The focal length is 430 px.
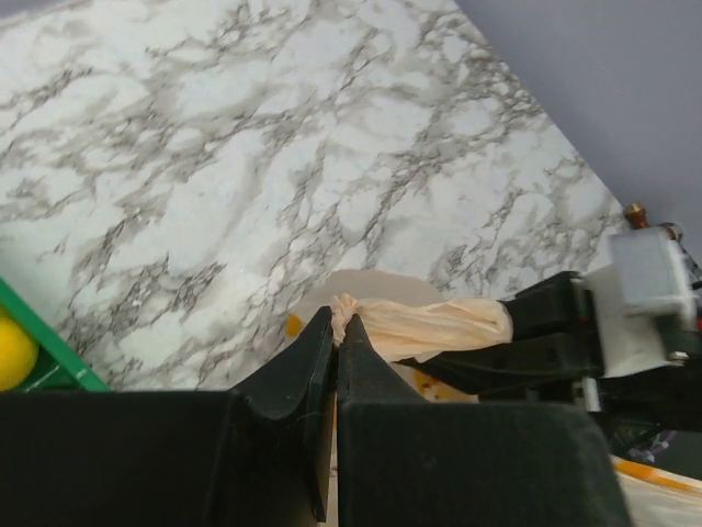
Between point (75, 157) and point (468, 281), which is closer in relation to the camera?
point (75, 157)

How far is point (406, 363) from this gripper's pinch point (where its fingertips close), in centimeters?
15.9

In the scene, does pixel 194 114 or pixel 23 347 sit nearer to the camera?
pixel 23 347

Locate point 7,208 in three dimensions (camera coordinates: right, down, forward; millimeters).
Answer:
(-323, -56, 395)

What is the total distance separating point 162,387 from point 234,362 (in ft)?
0.224

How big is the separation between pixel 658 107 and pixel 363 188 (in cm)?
45.0

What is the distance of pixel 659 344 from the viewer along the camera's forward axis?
0.203 m

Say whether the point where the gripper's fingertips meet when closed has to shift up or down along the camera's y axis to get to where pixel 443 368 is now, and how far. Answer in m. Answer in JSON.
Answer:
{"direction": "down", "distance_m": 0.047}

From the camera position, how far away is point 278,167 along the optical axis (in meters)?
0.502

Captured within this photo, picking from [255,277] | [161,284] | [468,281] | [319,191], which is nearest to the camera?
[161,284]

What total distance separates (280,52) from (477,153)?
0.302m

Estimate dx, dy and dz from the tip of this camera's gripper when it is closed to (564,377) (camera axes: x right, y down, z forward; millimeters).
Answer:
(122, 41, 85)

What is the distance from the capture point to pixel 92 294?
402 millimetres

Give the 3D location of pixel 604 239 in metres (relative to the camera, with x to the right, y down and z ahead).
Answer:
(0.392, -0.045, 0.666)

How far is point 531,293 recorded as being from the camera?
0.251m

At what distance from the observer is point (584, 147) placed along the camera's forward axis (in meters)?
0.711

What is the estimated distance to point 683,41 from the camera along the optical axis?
546 mm

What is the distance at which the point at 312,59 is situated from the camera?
55.7cm

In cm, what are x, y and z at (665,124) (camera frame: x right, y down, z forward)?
(45.1, -20.9, 61.5)

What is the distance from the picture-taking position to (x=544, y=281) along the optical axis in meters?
0.257

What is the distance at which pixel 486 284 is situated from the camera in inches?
22.20

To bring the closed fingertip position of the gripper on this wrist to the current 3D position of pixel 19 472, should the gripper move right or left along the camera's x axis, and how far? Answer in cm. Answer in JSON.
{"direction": "left", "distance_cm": 1.7}

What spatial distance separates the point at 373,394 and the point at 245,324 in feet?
1.267

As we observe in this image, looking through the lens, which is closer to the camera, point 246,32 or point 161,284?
point 161,284

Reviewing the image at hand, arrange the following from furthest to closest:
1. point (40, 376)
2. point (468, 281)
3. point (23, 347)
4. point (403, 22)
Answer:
point (403, 22) → point (468, 281) → point (40, 376) → point (23, 347)

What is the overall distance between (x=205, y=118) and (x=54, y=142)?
15.1cm

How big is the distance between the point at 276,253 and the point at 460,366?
265mm
